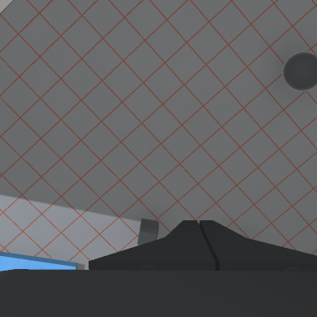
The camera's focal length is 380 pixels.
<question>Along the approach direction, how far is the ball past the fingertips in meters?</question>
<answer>0.262 meters</answer>
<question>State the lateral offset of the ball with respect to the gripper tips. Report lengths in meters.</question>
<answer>right by 0.131 meters</answer>
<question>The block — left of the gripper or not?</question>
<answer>yes</answer>
